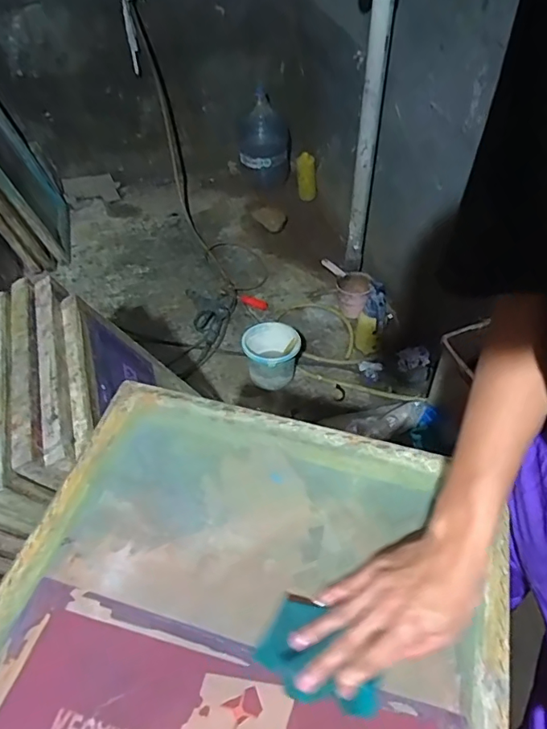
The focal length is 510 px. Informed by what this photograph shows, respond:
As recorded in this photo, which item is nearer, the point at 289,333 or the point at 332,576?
the point at 332,576

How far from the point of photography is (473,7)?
114.3 centimetres

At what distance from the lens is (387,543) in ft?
1.614

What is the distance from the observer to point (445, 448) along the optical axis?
130.5 cm

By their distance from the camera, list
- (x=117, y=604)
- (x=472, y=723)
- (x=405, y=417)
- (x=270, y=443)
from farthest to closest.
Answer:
1. (x=405, y=417)
2. (x=270, y=443)
3. (x=117, y=604)
4. (x=472, y=723)

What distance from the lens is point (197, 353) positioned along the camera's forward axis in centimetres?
186.3

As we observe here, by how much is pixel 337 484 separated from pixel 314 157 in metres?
2.053

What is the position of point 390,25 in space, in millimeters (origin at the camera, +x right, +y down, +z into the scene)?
(312, -893, 1375)

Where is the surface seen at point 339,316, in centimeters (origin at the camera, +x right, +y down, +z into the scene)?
(26.4, -18.8, 201.9)

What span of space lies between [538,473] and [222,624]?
320 millimetres

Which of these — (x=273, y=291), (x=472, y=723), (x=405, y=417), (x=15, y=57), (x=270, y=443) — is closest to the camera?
(x=472, y=723)

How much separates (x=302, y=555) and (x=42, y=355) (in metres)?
0.675

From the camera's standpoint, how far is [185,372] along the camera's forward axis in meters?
1.784

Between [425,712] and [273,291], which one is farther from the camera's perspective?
[273,291]

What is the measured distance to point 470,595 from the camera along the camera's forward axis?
1.313ft

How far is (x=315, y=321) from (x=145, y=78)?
1.291m

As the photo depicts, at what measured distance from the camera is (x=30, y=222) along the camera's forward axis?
2193 mm

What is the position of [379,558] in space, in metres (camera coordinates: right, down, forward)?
(0.096, 0.176, 0.447)

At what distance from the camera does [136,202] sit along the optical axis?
260.6 cm

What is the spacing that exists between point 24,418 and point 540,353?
78.3 centimetres

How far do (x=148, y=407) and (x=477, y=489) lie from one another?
14.62 inches

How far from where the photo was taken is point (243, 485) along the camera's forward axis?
53.2cm

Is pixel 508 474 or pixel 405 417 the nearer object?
pixel 508 474
